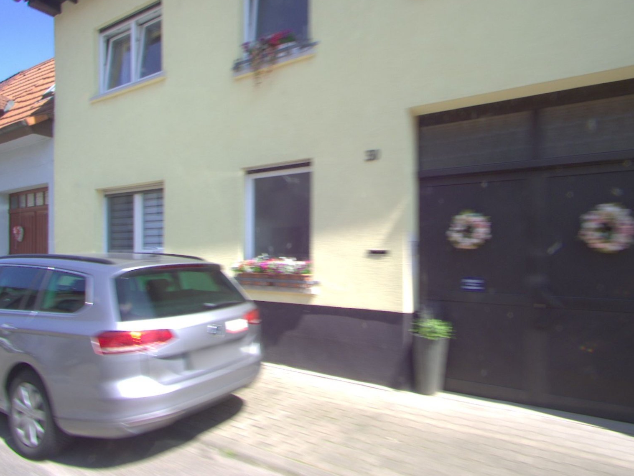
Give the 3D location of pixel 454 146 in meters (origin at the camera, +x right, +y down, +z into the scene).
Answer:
(1.83, -1.16, 5.38)

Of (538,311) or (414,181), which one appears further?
(414,181)

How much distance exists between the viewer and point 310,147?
519 centimetres

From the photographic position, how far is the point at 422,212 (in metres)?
4.58

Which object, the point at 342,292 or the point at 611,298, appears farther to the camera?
the point at 342,292

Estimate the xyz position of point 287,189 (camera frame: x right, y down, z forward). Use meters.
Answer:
(-0.51, -0.81, 7.14)

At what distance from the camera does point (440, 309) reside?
4.37 metres

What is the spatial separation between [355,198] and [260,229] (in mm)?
1996

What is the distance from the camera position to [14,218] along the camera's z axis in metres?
10.3

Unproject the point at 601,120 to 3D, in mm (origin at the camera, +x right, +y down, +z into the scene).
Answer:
(2828, -1119, 4005)

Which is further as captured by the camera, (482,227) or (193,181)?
(193,181)

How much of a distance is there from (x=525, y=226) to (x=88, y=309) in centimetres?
389

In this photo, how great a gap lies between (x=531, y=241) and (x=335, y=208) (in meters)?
2.17

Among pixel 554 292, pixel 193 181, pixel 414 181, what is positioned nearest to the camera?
pixel 554 292

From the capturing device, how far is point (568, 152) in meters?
3.89

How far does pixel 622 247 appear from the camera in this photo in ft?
11.7

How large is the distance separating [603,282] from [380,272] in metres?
2.13

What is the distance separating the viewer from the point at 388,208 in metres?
4.58

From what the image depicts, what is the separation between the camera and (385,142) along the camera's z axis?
462 cm

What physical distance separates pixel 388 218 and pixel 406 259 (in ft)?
1.61

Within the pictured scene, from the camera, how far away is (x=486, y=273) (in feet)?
13.8

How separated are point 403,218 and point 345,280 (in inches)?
39.3

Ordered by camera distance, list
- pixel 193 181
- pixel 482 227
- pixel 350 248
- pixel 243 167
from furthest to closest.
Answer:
pixel 193 181
pixel 243 167
pixel 350 248
pixel 482 227
